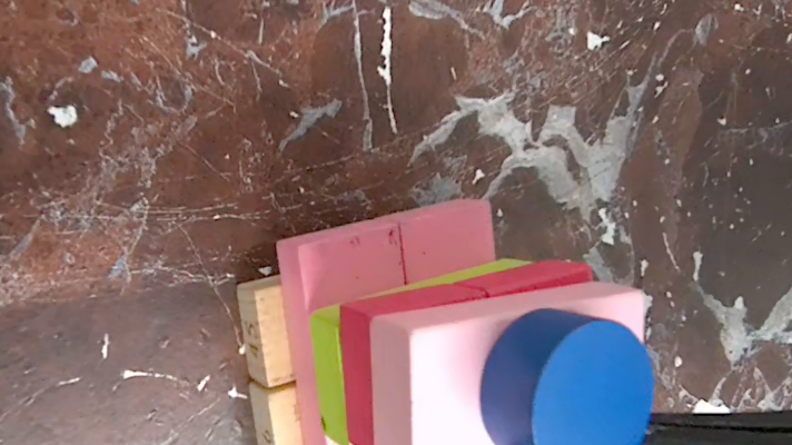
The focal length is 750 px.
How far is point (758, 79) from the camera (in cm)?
28.1
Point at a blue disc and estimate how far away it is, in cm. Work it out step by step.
Pixel: (567, 373)
Edge pixels: (481, 375), (648, 418)
Size in pixels = √((648 - 481)² + (418 - 375)²) = 172 px
True size ≈ 3.3 cm
Distance = focal length × true size / size in pixels = 750 × 3.3 / 172 = 14.4 cm
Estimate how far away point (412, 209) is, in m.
0.207
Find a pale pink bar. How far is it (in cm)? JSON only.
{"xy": [434, 345], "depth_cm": 14.3}
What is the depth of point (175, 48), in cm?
19.1
